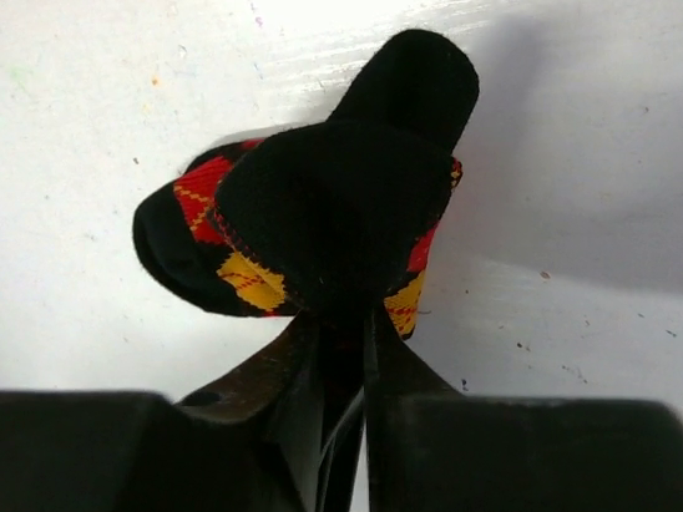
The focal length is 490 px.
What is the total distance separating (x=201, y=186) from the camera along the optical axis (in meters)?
0.17

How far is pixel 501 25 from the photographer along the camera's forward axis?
0.12m

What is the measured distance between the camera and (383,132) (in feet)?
0.38

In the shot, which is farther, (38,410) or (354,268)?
(354,268)

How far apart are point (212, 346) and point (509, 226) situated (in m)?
0.18

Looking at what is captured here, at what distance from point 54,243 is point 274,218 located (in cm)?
24.3

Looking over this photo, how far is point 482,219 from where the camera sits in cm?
15.4

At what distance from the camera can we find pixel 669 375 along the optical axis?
149mm

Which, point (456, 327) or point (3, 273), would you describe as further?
point (3, 273)

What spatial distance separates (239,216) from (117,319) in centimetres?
23.3

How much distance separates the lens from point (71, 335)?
356mm

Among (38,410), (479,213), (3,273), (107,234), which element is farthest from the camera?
(3,273)

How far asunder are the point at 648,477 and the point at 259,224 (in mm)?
93

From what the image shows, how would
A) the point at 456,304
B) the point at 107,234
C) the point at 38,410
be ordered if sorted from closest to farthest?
the point at 38,410 → the point at 456,304 → the point at 107,234

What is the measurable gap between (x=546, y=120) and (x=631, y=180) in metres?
0.03

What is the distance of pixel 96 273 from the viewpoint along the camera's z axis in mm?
291

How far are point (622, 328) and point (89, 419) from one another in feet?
0.51

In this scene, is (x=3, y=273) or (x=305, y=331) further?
(x=3, y=273)

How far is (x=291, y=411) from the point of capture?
7.8 centimetres

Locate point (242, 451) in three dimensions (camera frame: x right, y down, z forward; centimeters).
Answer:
(-1.0, 2.0, 5.1)

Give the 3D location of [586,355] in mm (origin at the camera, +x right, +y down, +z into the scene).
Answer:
(82, 34, 161)

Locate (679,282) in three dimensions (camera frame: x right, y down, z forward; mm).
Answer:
(96, 7, 133)

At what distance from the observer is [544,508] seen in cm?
2.9
